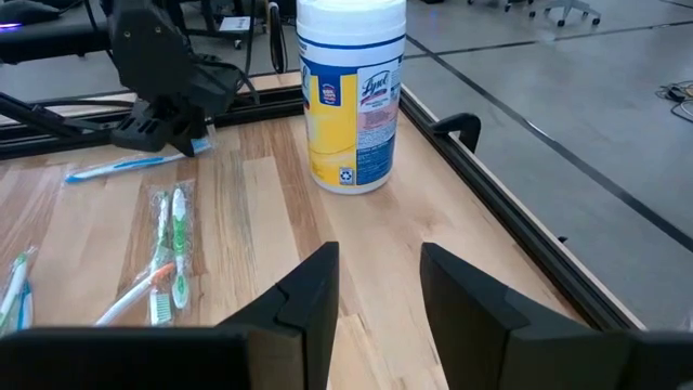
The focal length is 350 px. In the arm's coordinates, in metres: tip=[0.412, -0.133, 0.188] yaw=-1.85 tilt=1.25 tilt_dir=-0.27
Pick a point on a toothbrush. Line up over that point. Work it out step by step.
Toothbrush: at (181, 293)
Spot straight below the gripper: below the image
Offset right in the image ≈ -0.166 m
Offset up in the image ≈ 0.122 m
Image right, in the arm's axes = (cos(yaw), sin(yaw)) = (cos(-1.85), sin(-1.85)) = (-0.276, -0.961)
Image up, in the arm's axes = (-sin(yaw), cos(yaw)) = (0.961, -0.276)
Move = offset right · image right + offset up · image up = -0.166 · (-0.276, -0.961) + 0.122 · (0.961, -0.276) = (0.163, 0.126) m
Target = tip + move = (0.412, -0.133) + (0.163, 0.126) = (0.575, -0.007) m
Length of the move = √(0.163² + 0.126²) = 0.206 m
Lined up already (within 0.02 m)? 0.206 ≥ 0.02, so no
